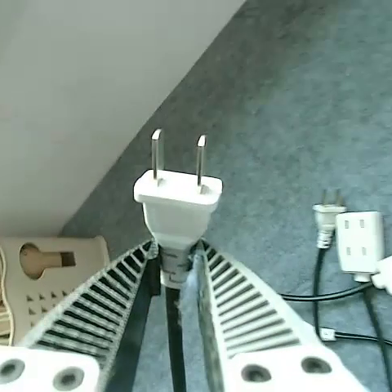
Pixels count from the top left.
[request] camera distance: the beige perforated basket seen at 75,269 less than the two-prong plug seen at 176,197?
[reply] No
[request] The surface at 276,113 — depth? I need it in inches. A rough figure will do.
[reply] About 15 in
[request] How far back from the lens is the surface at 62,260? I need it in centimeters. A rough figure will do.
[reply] About 51 cm
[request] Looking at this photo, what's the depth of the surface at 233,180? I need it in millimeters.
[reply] About 401 mm
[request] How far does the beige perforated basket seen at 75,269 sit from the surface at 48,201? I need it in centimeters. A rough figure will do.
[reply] About 14 cm
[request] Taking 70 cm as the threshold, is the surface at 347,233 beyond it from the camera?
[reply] No
